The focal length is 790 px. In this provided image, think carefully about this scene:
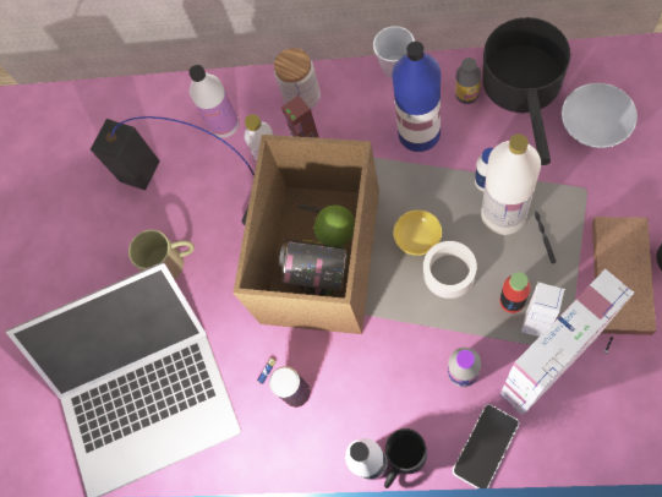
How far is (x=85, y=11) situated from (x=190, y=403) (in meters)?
0.901

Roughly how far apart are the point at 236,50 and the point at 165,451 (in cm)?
95.6

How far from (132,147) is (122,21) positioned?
15.44 inches

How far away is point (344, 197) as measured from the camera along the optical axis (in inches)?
62.96

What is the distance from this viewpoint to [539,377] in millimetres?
1144

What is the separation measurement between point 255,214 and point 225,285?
0.236 m

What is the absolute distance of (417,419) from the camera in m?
1.440

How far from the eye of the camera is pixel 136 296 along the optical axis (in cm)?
144.5

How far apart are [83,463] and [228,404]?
0.947 feet

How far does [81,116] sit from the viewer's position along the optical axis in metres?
1.749

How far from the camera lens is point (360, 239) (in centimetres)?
136.2

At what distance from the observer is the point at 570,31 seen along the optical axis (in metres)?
1.833

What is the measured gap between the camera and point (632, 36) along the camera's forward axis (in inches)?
64.67

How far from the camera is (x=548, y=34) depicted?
62.91 inches

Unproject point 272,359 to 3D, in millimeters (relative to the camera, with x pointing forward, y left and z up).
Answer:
(1497, 111, -210)

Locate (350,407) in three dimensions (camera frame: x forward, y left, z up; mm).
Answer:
(1463, -37, -293)

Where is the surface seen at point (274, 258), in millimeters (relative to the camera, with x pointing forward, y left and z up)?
(1570, 112, -21)

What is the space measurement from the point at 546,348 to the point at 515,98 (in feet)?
1.994
